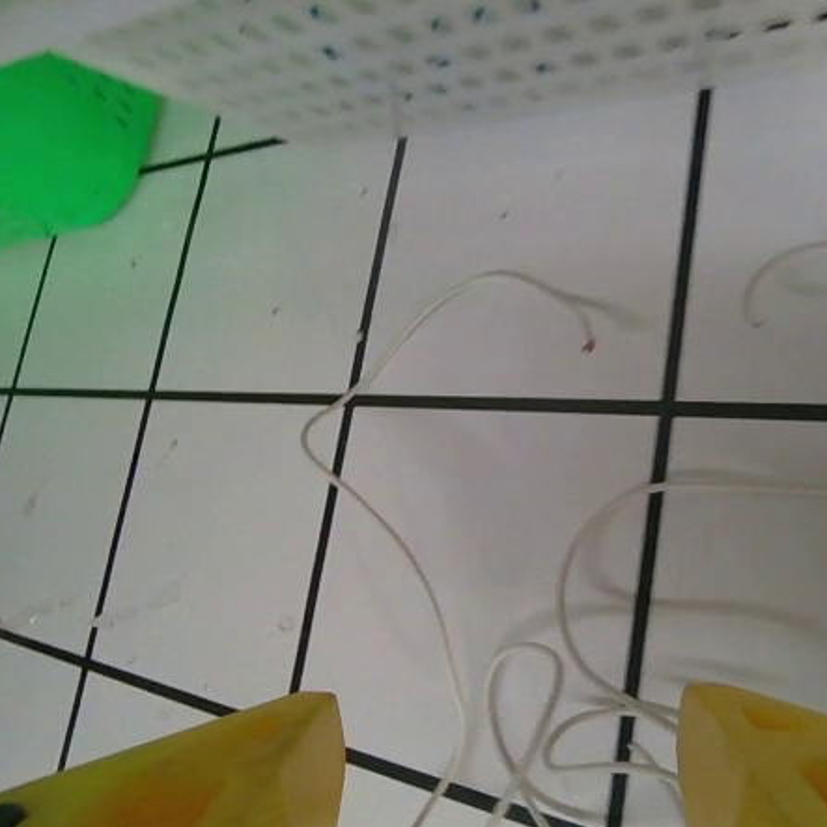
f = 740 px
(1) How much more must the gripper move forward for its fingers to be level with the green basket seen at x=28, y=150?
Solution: 21.8 centimetres.
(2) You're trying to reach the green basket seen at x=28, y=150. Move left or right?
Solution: Left.
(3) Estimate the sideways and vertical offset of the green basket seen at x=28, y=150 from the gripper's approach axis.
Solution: 17.1 centimetres left and 5.3 centimetres up.
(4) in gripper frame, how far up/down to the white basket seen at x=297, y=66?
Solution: 7.8 centimetres up.
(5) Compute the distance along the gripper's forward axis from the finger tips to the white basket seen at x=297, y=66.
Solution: 13.6 centimetres.
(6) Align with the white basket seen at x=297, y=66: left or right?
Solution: Left.
